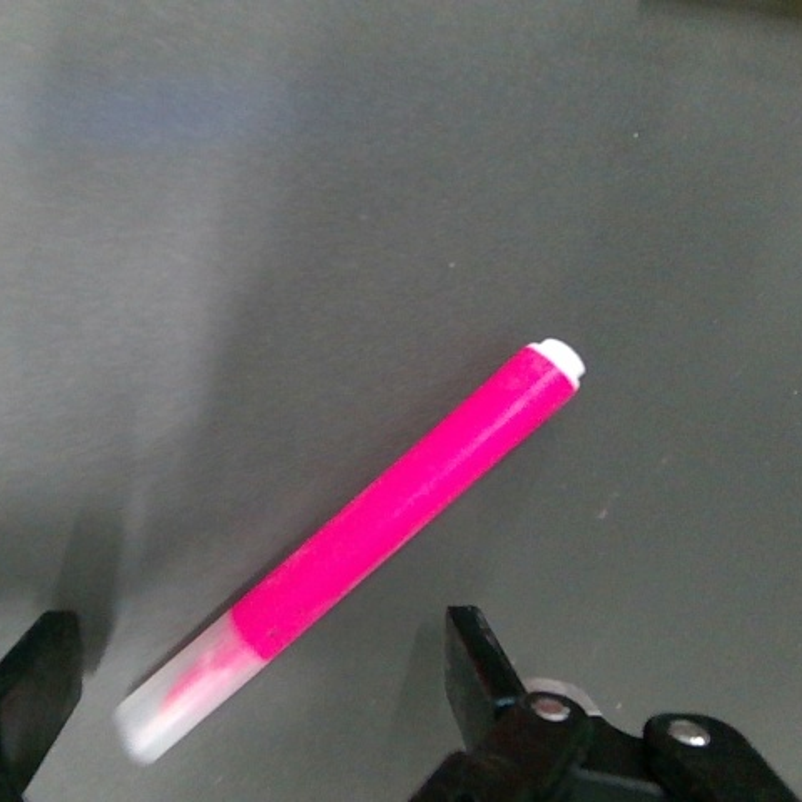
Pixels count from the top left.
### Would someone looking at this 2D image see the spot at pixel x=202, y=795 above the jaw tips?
no

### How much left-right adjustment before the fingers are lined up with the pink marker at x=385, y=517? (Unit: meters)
0.028 metres right

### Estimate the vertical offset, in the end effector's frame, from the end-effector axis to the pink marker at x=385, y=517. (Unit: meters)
0.040 metres up

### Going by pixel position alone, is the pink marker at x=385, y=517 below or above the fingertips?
above

